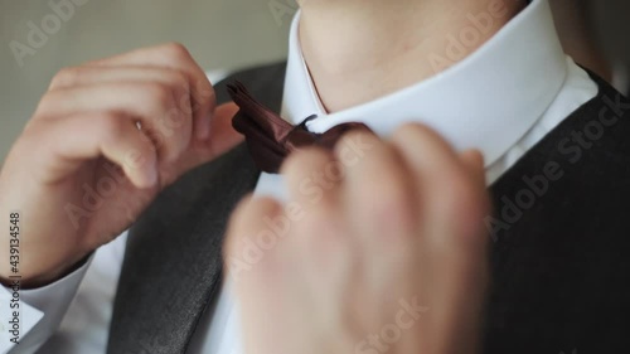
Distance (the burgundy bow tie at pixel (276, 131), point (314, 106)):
4.0 centimetres
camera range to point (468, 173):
44.3 centimetres
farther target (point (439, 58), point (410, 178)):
point (439, 58)
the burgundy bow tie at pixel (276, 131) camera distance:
56.7 centimetres
